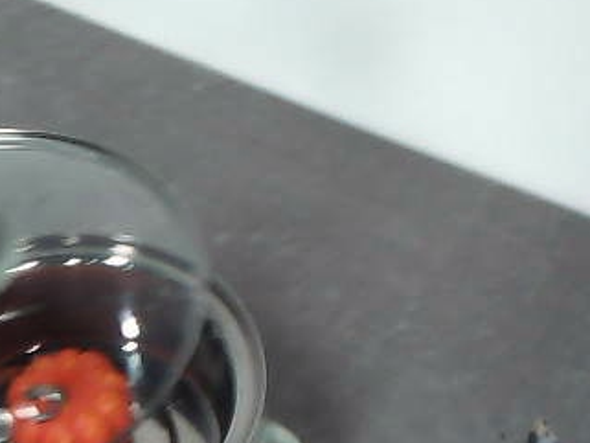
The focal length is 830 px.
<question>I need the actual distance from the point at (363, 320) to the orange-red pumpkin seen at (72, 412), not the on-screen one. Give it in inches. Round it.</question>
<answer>about 11 inches</answer>
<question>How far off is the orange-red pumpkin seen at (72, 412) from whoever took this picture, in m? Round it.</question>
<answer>about 0.49 metres</answer>
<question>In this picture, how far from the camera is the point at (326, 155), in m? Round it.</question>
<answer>about 0.86 metres</answer>
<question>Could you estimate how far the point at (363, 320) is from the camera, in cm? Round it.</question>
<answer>about 70 centimetres</answer>
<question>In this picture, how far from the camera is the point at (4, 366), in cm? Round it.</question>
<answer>about 55 centimetres</answer>
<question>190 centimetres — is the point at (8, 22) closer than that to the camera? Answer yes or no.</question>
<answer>yes</answer>
